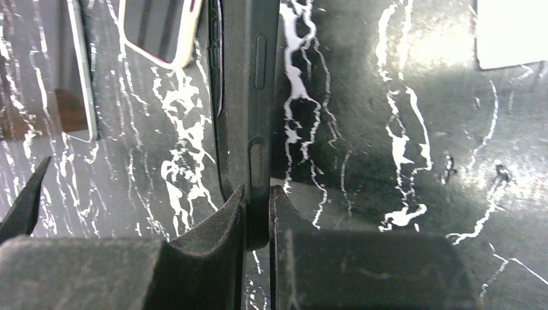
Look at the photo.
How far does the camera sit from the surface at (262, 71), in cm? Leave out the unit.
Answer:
9.5
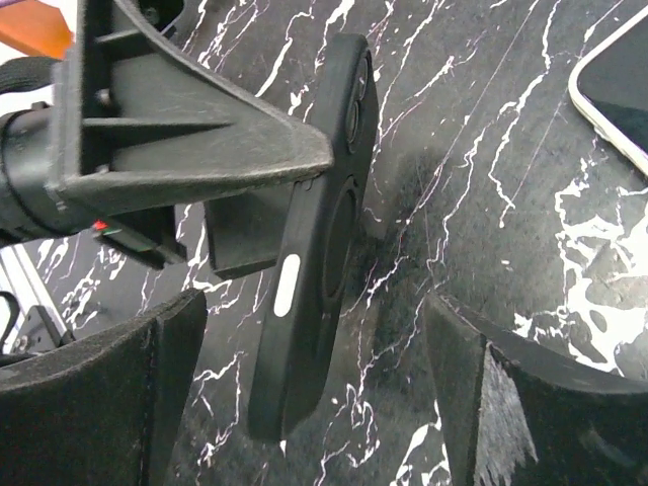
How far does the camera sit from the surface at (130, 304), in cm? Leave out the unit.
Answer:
36.4
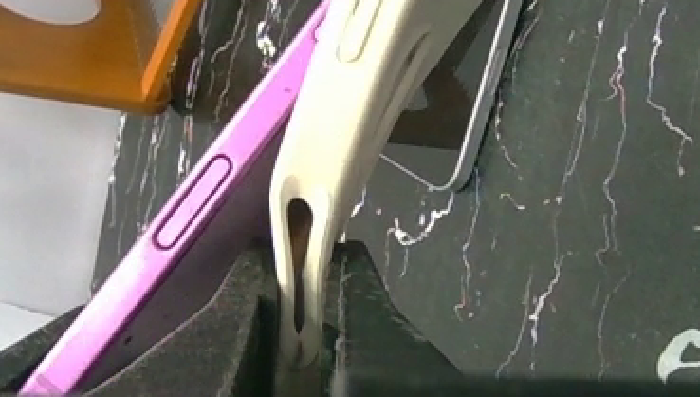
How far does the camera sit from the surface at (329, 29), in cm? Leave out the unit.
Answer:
12.6
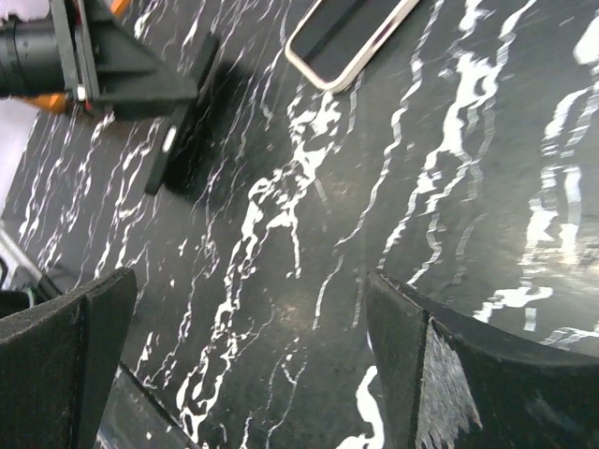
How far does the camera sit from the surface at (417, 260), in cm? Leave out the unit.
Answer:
24.6
